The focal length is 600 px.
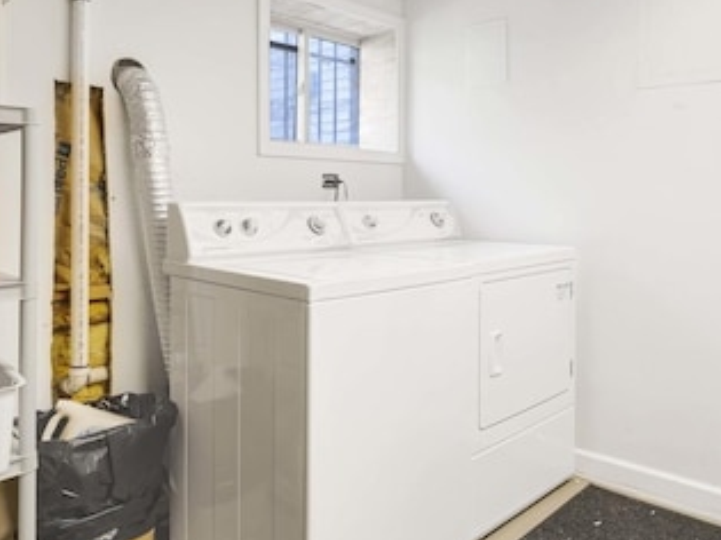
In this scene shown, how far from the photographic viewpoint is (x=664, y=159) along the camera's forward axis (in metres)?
2.23

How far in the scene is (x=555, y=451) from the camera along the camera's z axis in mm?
2411

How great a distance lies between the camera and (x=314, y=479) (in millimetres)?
1548

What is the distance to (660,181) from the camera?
225cm

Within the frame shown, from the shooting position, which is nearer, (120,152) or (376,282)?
(376,282)

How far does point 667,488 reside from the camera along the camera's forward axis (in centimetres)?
235

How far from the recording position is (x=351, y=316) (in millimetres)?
1571

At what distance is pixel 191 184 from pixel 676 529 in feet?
7.03

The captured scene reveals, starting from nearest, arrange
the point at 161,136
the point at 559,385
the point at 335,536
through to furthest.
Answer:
the point at 335,536 < the point at 161,136 < the point at 559,385

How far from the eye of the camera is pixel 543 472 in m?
2.36

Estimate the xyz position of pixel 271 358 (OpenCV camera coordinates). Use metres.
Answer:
(-0.23, 0.22, 1.62)

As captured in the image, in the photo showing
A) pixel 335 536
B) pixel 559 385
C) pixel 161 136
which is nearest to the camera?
pixel 335 536

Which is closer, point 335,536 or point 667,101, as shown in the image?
point 335,536

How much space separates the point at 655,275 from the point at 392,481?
1325mm

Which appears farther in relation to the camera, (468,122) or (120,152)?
(468,122)

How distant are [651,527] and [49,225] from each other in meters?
2.29

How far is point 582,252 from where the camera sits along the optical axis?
2.50 m

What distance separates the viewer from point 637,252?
234 cm

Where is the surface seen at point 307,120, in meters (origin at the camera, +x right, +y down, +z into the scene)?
(-0.26, -0.76, 2.95)

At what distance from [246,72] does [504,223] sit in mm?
1331

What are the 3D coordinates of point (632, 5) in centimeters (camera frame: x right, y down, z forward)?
(108, -105, 224)

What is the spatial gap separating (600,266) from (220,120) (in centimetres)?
165

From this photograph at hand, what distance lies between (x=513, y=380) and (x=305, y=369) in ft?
3.07
